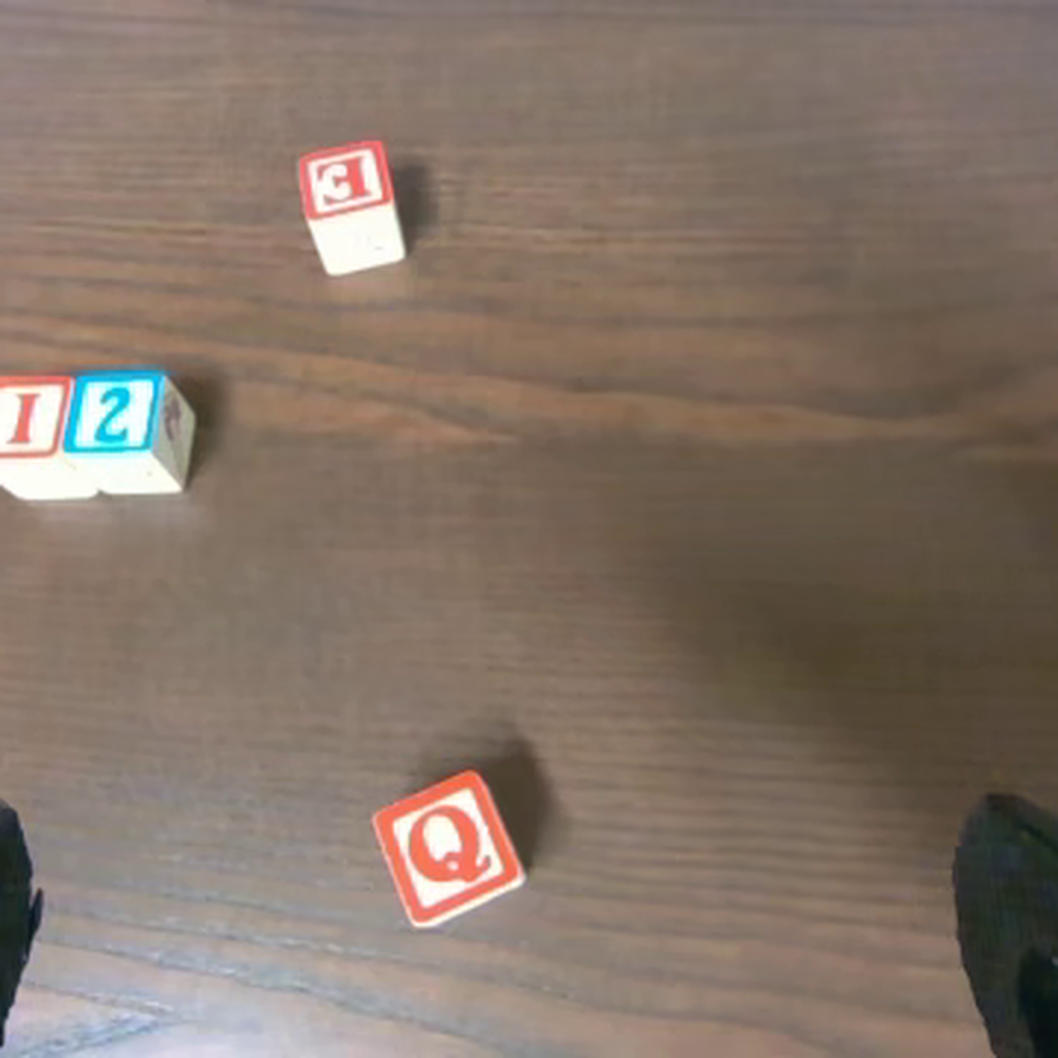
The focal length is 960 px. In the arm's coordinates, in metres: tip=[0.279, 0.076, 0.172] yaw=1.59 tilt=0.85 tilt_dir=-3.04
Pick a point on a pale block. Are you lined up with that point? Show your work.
Pale block: at (22, 456)
Going straight down, the gripper lands at: (546, 924)
Offset right in the picture ≈ -0.158 m
Offset up in the picture ≈ 0.133 m
Picture right, in the arm's axes = (cos(yaw), sin(yaw)) = (cos(1.59), sin(1.59)) = (-0.019, 1.000)
Picture up, in the arm's axes = (-sin(yaw), cos(yaw)) = (-1.000, -0.019)
Move = offset right * picture right + offset up * picture up = -0.158 * (-0.019, 1.000) + 0.133 * (-1.000, -0.019) = (-0.130, -0.161) m
Target = tip + move = (0.279, 0.076) + (-0.130, -0.161) = (0.149, -0.085) m
Length of the move = sqrt((-0.130)^2 + (-0.161)^2) = 0.207 m
Lined up (within 0.02 m)? 0.207 >= 0.02, so no
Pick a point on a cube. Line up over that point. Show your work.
Cube: at (348, 189)
Going straight down, the gripper lands at: (546, 924)
Offset right in the picture ≈ -0.061 m
Offset up in the picture ≈ 0.230 m
Picture right, in the arm's axes = (cos(yaw), sin(yaw)) = (cos(1.59), sin(1.59)) = (-0.019, 1.000)
Picture up, in the arm's axes = (-sin(yaw), cos(yaw)) = (-1.000, -0.019)
Move = offset right * picture right + offset up * picture up = -0.061 * (-0.019, 1.000) + 0.230 * (-1.000, -0.019) = (-0.229, -0.065) m
Target = tip + move = (0.279, 0.076) + (-0.229, -0.065) = (0.050, 0.011) m
Length of the move = sqrt((-0.229)^2 + (-0.065)^2) = 0.238 m
Already lined up (within 0.02 m)? 0.238 >= 0.02, so no
